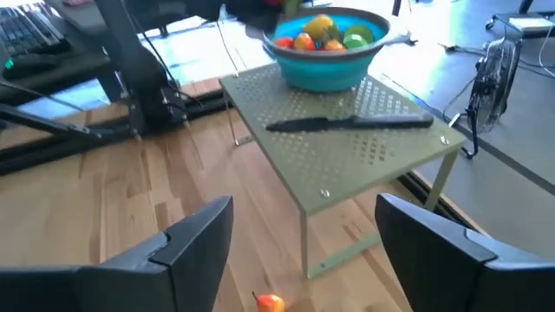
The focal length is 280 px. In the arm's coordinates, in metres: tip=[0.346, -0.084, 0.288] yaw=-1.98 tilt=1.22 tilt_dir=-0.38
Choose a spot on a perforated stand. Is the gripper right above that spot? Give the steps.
Perforated stand: pixel (347, 147)
Going straight down, the gripper lands: below the picture
Gap right in the picture ≈ 0.054 m
Gap up in the picture ≈ 0.197 m
Picture right, in the arm's axes = (cos(yaw), sin(yaw)) = (cos(-1.98), sin(-1.98)) = (-0.398, -0.917)
Picture up, in the arm's axes = (-sin(yaw), cos(yaw)) = (0.917, -0.398)
Move = gap right * picture right + gap up * picture up = 0.054 * (-0.398, -0.917) + 0.197 * (0.917, -0.398) = (0.159, -0.128) m
New position = tip + move = (0.346, -0.084) + (0.159, -0.128) = (0.505, -0.212) m
Distance to move = sqrt(0.159^2 + (-0.128)^2) = 0.204 m
Lined up (within 0.02 m)? 0.204 >= 0.02, so no
